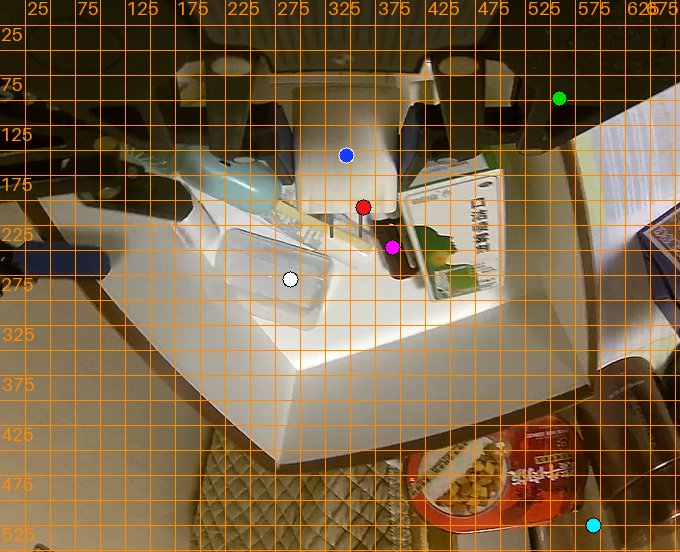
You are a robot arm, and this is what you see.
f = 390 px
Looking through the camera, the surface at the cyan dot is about 0.820 m away.
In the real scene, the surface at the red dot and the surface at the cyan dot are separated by 1.305 m, point to point.
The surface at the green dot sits 0.062 m from the camera.
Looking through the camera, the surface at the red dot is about 0.144 m away.
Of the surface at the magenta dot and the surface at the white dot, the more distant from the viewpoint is the surface at the white dot.
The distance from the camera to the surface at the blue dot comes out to 0.134 m.
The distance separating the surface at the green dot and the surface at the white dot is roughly 0.263 m.
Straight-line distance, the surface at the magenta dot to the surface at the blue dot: 0.130 m.
